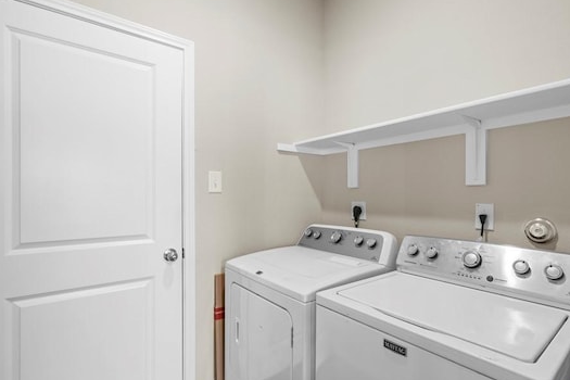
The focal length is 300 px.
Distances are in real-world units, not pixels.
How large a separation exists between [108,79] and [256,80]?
82cm

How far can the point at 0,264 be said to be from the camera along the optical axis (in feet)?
4.19

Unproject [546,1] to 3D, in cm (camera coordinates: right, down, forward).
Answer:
(108, -78, 116)

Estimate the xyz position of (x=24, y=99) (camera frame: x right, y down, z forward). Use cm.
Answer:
(-105, -37, 131)

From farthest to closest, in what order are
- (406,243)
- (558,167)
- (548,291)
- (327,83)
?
(327,83) → (406,243) → (558,167) → (548,291)

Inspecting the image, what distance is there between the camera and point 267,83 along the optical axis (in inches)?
79.0

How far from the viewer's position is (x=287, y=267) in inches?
57.4

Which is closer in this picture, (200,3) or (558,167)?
(558,167)

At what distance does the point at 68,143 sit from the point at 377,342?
1.48m

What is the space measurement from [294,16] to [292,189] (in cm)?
124

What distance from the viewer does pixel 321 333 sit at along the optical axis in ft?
3.51

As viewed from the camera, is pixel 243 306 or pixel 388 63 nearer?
pixel 243 306

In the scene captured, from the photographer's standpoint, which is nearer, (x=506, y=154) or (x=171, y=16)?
(x=506, y=154)

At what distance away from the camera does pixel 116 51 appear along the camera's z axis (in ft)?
4.94

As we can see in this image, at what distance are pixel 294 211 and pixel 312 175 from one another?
0.31 meters

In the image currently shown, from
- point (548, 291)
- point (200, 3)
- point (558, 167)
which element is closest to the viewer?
point (548, 291)

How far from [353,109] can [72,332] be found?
1968 mm

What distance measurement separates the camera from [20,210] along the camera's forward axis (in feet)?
4.30

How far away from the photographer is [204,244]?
1728mm

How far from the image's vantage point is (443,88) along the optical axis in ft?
5.01

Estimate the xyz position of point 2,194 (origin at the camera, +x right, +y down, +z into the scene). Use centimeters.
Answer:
(-111, 2, 128)

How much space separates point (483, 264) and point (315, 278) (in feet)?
2.21

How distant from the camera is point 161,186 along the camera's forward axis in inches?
63.2
